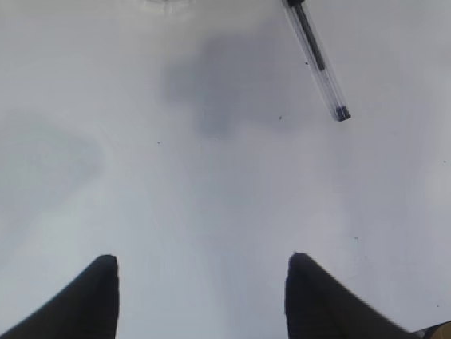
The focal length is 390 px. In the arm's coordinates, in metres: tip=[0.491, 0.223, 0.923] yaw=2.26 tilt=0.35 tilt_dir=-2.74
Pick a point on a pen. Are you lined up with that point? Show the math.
Pen: at (299, 17)
Going straight down, the gripper lands at: (178, 219)
Gap right in the image ~ 0.079 m
Gap up in the image ~ 0.134 m
Image right, in the arm's axes = (cos(yaw), sin(yaw)) = (cos(2.26), sin(2.26)) = (-0.636, 0.772)
Image up, in the arm's axes = (-sin(yaw), cos(yaw)) = (-0.772, -0.636)
Move = gap right * image right + gap up * image up = 0.079 * (-0.636, 0.772) + 0.134 * (-0.772, -0.636) = (-0.154, -0.024) m
Target = tip + move = (0.491, 0.223) + (-0.154, -0.024) = (0.337, 0.199) m
Distance to move = sqrt((-0.154)**2 + (-0.024)**2) = 0.156 m
Lined up (within 0.02 m)? 0.156 >= 0.02, so no
